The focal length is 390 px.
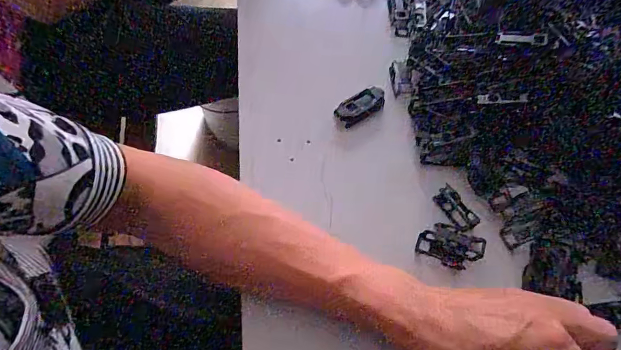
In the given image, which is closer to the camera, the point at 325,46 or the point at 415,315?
the point at 415,315

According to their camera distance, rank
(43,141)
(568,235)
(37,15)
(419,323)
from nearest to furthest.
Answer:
(43,141) → (419,323) → (568,235) → (37,15)

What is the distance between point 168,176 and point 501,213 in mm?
266

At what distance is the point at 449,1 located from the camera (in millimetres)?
431

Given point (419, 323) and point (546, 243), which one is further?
point (546, 243)

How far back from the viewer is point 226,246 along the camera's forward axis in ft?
0.86

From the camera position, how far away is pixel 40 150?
0.22 metres

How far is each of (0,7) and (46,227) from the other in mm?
422

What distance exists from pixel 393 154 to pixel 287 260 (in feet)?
0.57

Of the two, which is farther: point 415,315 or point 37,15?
point 37,15

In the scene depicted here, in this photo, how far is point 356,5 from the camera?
45.4cm

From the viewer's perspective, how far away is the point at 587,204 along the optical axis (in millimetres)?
319

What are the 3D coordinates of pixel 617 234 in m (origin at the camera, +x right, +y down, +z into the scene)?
(0.242, 0.047, 0.311)

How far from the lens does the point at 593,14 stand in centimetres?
34.4

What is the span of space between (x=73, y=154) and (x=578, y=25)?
16.00 inches

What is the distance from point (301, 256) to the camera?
268mm

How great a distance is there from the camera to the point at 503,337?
0.23m

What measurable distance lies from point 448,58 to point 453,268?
7.58 inches

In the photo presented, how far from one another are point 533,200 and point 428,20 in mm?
212

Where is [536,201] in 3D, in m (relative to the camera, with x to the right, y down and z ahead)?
(0.187, 0.022, 0.327)

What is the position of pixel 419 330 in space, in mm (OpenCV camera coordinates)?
(68, 97, 246)

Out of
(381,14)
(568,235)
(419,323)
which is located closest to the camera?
(419,323)

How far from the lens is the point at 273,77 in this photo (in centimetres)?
60.2
